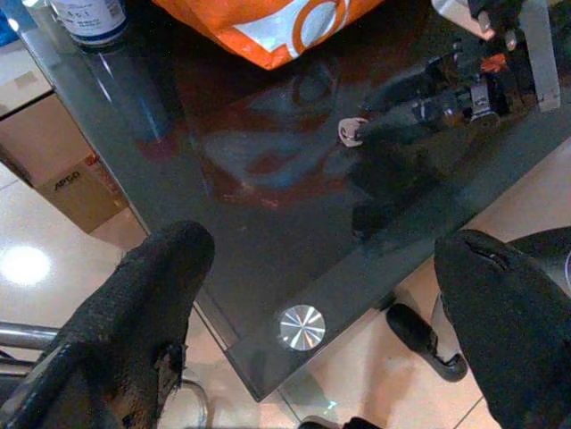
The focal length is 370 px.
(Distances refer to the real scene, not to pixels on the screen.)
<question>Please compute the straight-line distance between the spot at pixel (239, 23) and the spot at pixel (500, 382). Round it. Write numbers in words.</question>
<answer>twelve inches</answer>
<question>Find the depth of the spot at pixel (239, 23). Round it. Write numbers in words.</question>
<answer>eleven inches</answer>
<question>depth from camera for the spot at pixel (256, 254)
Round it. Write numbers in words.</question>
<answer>eleven inches</answer>
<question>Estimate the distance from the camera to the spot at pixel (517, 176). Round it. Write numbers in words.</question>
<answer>twelve inches</answer>
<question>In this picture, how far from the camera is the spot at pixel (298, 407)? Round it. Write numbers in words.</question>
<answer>twenty-eight inches</answer>
